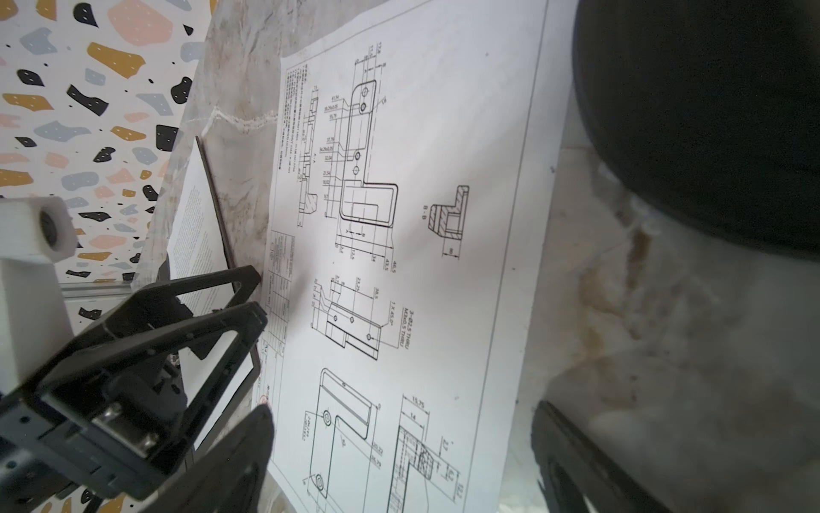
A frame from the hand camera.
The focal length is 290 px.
[request] What's the distance between the gripper's fingertips and the drawing sheet at (423,102)?
[reply] 12.1 cm
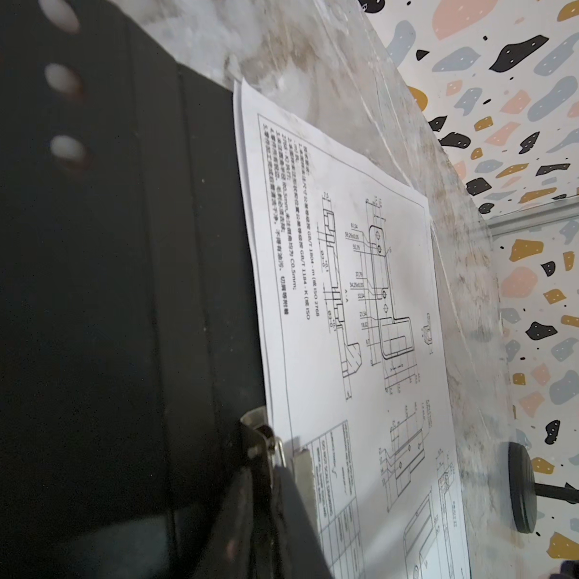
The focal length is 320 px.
[request] What's the distance between the gripper's fingertips and the drawing sheet at (340,242)?
[reply] 10.9 cm
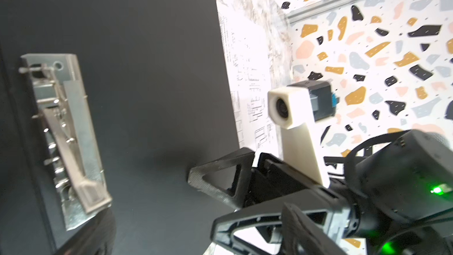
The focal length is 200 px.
[request] What's the distance between the gripper's fingertips and the metal clip at (53,71)?
[reply] 11.4 cm
